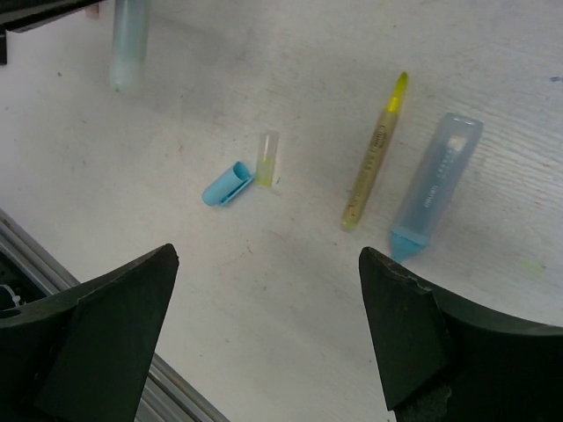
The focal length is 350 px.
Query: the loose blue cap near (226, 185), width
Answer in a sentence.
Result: The loose blue cap near (226, 185) is approximately 1.8cm in width.
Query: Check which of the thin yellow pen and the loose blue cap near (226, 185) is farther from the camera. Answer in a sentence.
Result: Seen from the camera, of the thin yellow pen and the loose blue cap near (226, 185) the further one is the loose blue cap.
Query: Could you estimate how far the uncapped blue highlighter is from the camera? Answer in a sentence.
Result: The camera depth at the uncapped blue highlighter is 20.2cm.
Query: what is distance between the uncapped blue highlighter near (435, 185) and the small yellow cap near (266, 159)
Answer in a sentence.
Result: Taking depth into account, the uncapped blue highlighter and the small yellow cap near (266, 159) are 12.3cm apart.
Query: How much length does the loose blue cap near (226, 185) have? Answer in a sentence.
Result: At its longest, the loose blue cap near (226, 185) measures roughly 4.3cm.
